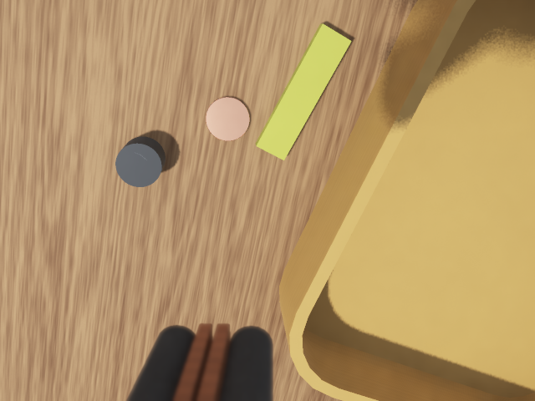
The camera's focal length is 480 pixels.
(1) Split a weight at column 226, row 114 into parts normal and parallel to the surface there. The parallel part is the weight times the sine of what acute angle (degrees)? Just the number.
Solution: 0
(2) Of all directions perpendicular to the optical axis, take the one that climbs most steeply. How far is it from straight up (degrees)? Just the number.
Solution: 70
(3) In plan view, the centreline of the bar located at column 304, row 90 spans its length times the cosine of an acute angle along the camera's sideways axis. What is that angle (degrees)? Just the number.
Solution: 61
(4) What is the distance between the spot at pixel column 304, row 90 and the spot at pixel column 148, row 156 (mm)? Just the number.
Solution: 83
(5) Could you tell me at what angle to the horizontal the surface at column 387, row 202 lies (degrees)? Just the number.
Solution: 0
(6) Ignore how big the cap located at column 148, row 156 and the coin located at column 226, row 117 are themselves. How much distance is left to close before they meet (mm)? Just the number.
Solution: 26
